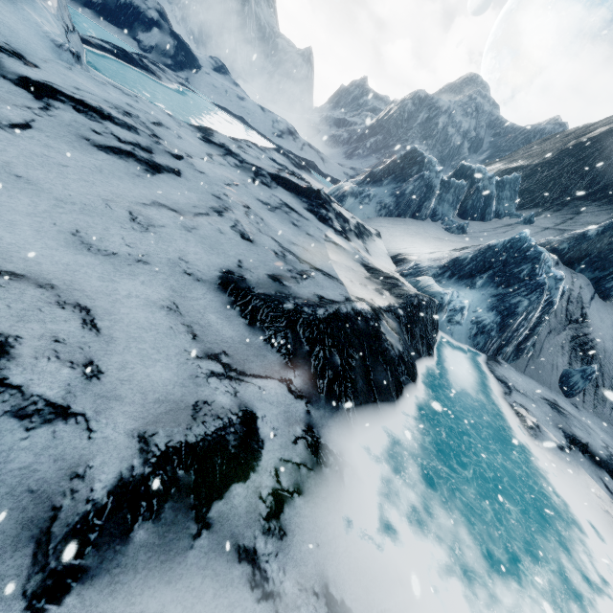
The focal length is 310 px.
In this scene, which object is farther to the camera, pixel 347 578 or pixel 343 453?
pixel 343 453

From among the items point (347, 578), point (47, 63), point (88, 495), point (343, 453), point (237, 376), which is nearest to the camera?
point (88, 495)

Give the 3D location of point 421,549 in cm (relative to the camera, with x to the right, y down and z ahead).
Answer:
(189, 398, 502)

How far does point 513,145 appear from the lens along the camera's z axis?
63.6 metres

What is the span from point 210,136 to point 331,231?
8962mm

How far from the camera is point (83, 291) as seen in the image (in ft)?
15.5

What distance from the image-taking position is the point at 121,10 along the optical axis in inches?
1412

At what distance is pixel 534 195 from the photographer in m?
32.6

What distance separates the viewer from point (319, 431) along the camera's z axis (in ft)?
17.7

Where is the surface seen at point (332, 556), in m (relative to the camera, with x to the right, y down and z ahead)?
(0.34, 3.24, 3.98)

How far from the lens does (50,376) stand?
341 cm

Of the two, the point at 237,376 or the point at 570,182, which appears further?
the point at 570,182

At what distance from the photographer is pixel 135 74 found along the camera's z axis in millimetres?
24469

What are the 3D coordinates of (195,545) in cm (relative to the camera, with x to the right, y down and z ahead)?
(-116, 250, 320)

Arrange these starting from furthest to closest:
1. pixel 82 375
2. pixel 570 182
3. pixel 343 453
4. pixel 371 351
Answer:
pixel 570 182
pixel 371 351
pixel 343 453
pixel 82 375

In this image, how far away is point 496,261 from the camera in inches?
711

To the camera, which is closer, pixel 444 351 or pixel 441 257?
pixel 444 351

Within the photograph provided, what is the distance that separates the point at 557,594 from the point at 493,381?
8329 mm

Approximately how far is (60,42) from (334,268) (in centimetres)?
1554

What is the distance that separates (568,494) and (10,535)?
1261cm

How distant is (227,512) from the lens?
3.55 meters

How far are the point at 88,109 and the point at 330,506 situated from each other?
12.6 meters

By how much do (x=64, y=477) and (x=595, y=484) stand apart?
1477 centimetres
